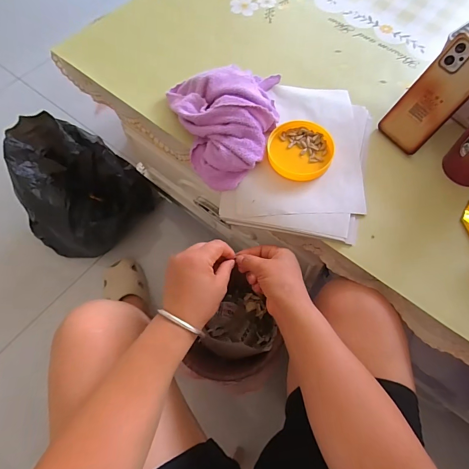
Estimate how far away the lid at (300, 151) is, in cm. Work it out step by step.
Edge pixels: (266, 151), (334, 151)
True span ≈ 10.3 cm
Apparent span = 334 - 266 = 68 px
Focal length ≈ 320 px
Depth = focal length * true span / apparent span = 320 * 10.3 / 68 = 48.5 cm
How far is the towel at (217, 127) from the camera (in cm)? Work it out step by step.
Edge pixels: (224, 66), (224, 191)
True span ≈ 18.9 cm
Apparent span = 191 - 66 = 125 px
Depth = focal length * true span / apparent span = 320 * 18.9 / 125 = 48.4 cm
